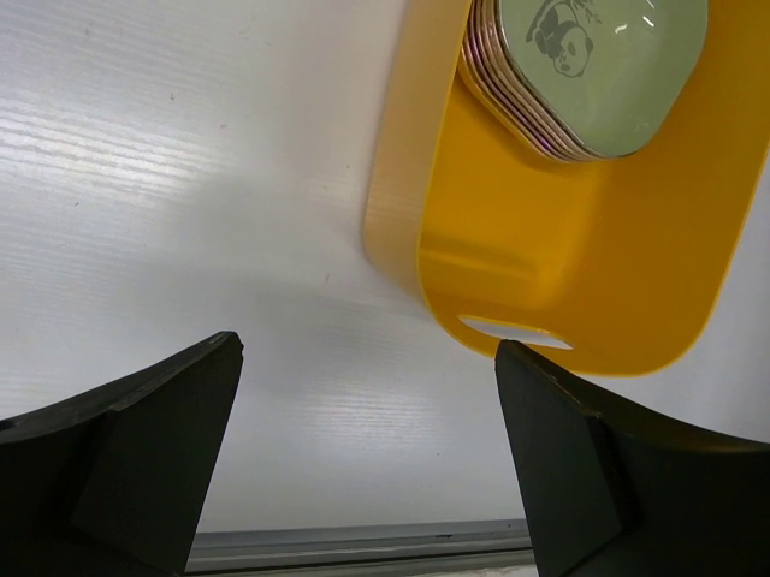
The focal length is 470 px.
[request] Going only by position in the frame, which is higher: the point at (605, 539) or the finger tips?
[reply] The finger tips.
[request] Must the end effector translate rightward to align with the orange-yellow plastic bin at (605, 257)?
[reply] Yep.
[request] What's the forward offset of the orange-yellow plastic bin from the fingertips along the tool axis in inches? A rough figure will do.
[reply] 6 in.
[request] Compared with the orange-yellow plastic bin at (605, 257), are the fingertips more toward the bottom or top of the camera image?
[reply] Bottom.
